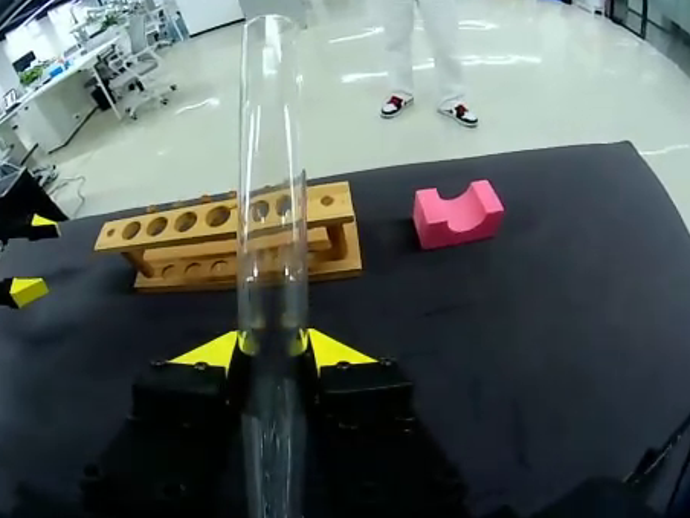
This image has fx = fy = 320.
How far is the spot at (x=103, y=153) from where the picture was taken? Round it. Approximately 2.0 m.
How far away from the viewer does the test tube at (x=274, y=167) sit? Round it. Approximately 0.1 m.
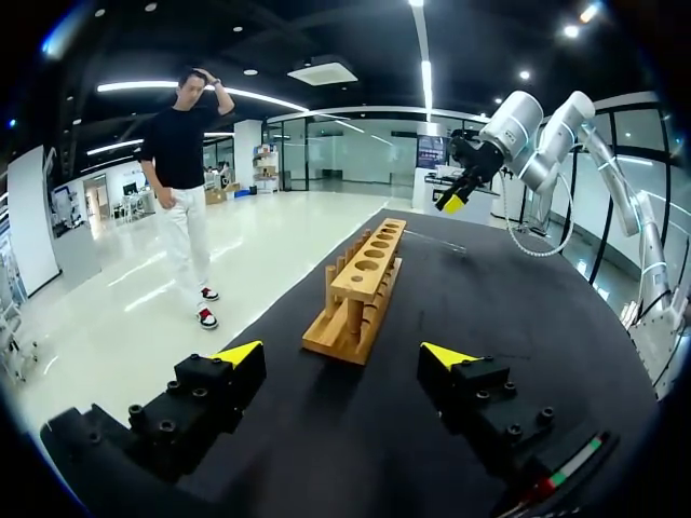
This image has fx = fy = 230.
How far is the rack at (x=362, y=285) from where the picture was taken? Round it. Approximately 0.2 m.
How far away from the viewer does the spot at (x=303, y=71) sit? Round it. Approximately 2.6 m.
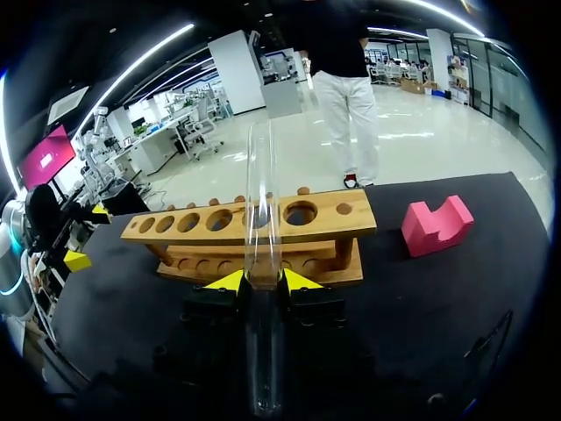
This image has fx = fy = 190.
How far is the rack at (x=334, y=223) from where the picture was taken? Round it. Approximately 0.1 m.
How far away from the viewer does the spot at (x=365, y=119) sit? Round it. Approximately 1.0 m.
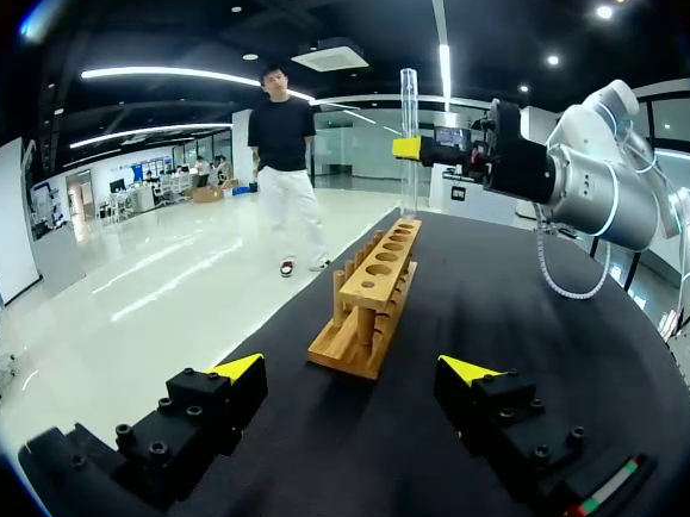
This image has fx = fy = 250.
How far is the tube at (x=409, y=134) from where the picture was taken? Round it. Approximately 0.3 m.
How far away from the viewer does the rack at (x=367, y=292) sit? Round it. Approximately 0.2 m.
